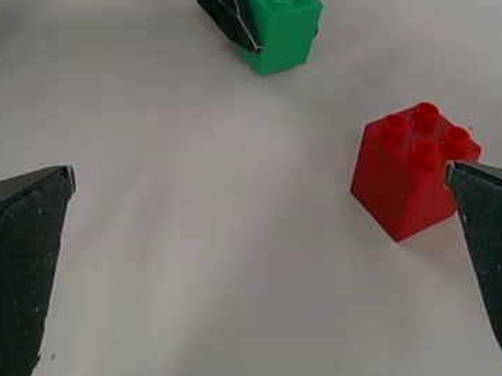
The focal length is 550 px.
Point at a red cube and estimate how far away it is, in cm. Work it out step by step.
Position in the image: (407, 147)
Edge pixels: (365, 208), (458, 127)
Apparent size = √((458 − 365)² + (208 − 127)²) = 123 px
Real size ≈ 5.2 cm
Distance from the camera = focal length × real size / apparent size = 550 × 5.2 / 123 = 23.3 cm
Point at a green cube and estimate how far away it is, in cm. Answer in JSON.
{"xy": [288, 7], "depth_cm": 28.1}
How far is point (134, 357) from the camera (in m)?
0.194
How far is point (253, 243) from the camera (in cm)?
22.9
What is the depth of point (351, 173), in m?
0.258
